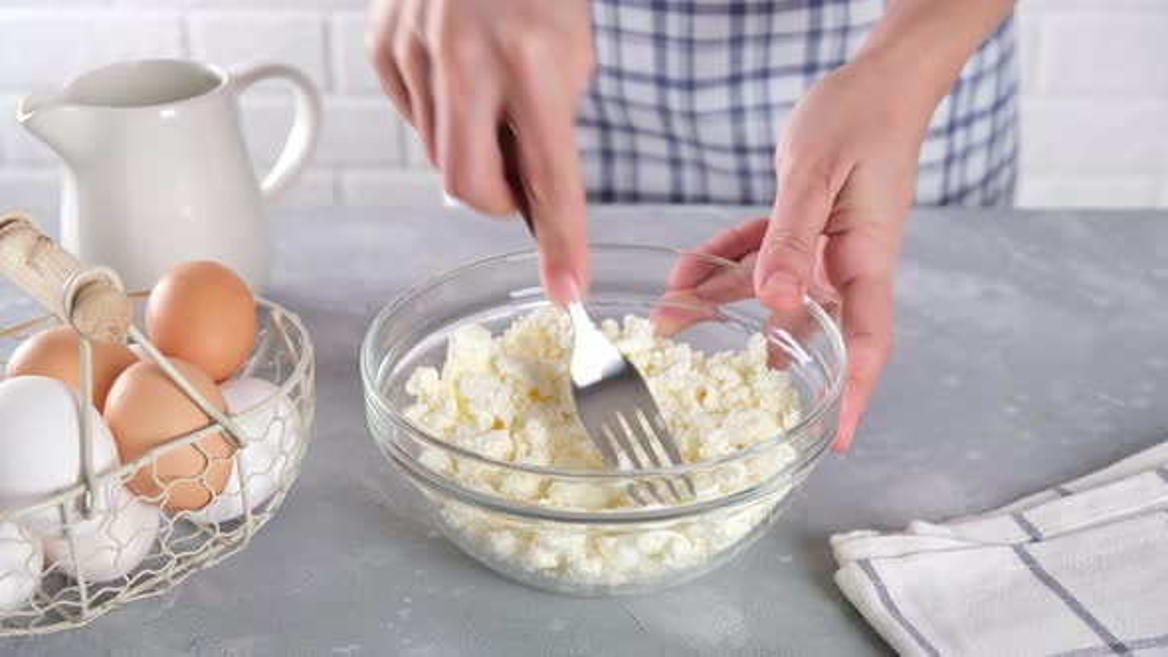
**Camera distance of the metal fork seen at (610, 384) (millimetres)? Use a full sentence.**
The camera sees the metal fork seen at (610, 384) at a depth of 781 millimetres.

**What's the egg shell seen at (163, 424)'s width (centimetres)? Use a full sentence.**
The egg shell seen at (163, 424) is approximately 4.3 centimetres in width.

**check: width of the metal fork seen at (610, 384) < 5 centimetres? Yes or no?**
yes

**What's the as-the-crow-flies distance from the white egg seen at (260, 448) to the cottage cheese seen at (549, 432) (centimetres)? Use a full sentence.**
In the real scene, the white egg seen at (260, 448) and the cottage cheese seen at (549, 432) are separated by 11.5 centimetres, point to point.

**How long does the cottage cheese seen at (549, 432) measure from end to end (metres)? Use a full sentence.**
Lengthwise, the cottage cheese seen at (549, 432) comes in at around 0.156 metres.

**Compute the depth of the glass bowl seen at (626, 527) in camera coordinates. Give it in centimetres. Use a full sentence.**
From the viewpoint of this photo, the glass bowl seen at (626, 527) is 70.3 centimetres away.

